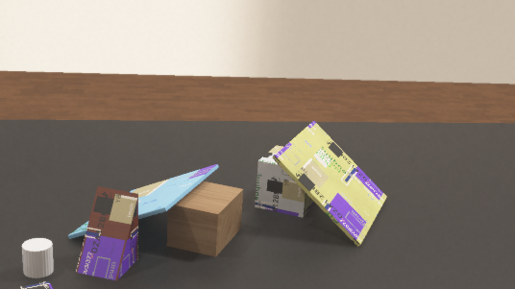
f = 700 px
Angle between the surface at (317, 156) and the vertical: 52 degrees
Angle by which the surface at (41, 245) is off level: 2 degrees
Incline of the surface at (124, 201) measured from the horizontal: 58 degrees
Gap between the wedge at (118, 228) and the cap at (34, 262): 21 mm
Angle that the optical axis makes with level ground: 19 degrees
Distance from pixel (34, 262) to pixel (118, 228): 82 mm
